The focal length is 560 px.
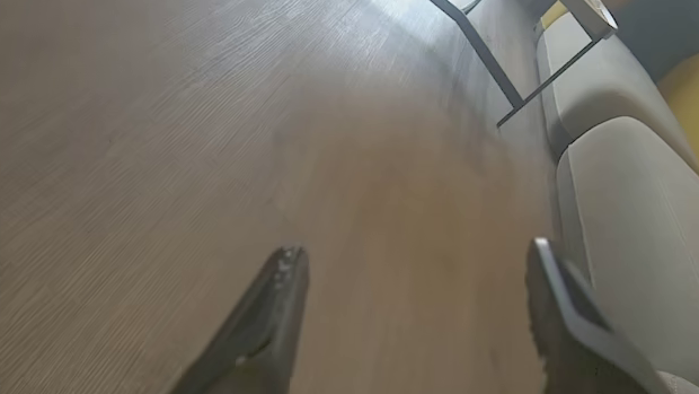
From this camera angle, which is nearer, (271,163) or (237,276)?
(237,276)

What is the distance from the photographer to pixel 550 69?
2.193 meters

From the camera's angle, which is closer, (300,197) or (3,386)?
(3,386)

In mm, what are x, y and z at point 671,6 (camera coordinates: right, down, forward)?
(1552, -931, 2455)

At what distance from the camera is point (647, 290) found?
3.345 feet

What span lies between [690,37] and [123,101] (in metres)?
2.625

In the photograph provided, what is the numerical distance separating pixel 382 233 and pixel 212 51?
442mm

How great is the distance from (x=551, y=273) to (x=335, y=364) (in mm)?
713

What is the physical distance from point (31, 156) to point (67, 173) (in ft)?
0.134

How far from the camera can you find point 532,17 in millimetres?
2988

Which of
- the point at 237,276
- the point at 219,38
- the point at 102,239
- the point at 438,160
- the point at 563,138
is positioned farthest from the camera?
the point at 563,138

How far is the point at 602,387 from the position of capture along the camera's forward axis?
0.204ft

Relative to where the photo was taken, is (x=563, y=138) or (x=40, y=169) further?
(x=563, y=138)

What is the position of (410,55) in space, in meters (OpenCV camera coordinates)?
(0.177, -0.409, 1.579)

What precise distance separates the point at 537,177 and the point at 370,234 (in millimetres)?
857

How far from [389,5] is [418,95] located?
16.71 inches

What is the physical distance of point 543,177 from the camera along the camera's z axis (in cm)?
167.2

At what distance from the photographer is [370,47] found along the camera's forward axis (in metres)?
1.448

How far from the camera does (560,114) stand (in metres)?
1.841

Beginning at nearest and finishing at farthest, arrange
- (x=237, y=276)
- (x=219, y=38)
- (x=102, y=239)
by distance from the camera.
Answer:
(x=102, y=239) < (x=237, y=276) < (x=219, y=38)

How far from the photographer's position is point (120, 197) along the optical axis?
2.369 ft

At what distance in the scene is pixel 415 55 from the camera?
1602mm

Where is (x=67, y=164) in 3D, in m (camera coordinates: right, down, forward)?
(-0.334, -0.040, 0.707)
